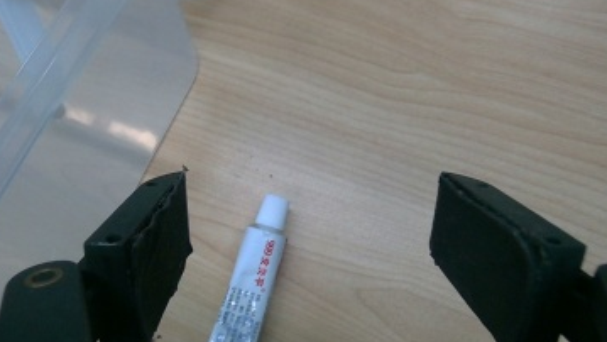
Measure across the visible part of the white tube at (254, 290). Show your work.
True size ≈ 1.9 cm
Endpoints: (231, 282), (269, 296)
Size in the image = √((269 - 231)² + (296 - 282)²) = 40 px
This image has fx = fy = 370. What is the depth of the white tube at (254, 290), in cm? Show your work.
Depth = focal length · true size / size in the image = 370 · 1.9 / 40 = 17.6 cm
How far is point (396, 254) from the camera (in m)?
0.19
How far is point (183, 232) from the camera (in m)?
0.09
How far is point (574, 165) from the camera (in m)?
0.20
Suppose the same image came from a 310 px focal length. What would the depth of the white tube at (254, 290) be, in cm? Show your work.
Depth = focal length · true size / size in the image = 310 · 1.9 / 40 = 14.7 cm
